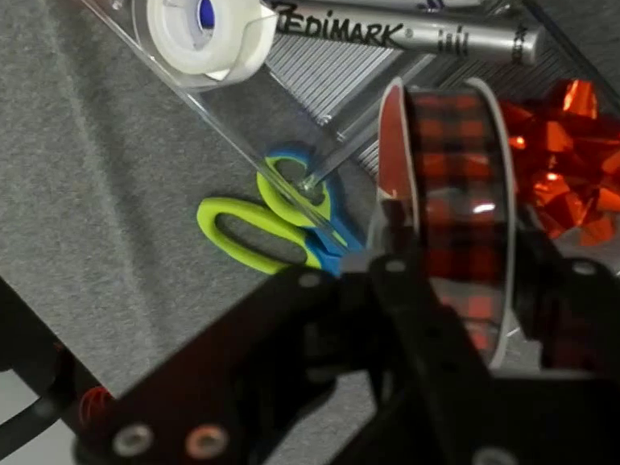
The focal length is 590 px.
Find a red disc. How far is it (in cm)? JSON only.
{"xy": [456, 143], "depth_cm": 16.6}
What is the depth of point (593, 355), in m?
0.100
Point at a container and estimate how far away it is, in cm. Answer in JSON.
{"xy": [317, 83], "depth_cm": 29.5}
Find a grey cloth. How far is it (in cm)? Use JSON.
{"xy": [39, 150], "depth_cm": 36.8}
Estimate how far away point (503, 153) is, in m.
0.164
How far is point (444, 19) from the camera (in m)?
0.212
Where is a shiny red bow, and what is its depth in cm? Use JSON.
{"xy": [582, 168], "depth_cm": 21.1}
